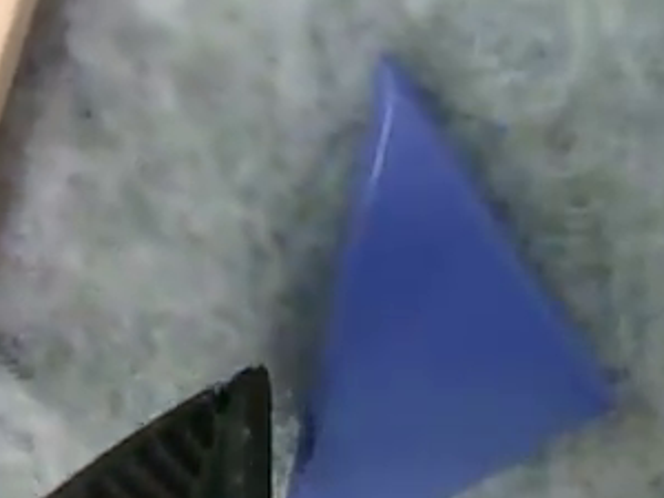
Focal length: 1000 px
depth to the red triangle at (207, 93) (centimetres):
Can't see any red triangle
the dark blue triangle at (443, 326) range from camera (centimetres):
11.0
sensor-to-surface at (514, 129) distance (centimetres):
10.7
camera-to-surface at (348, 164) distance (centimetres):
10.9
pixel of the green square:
Can't see any green square
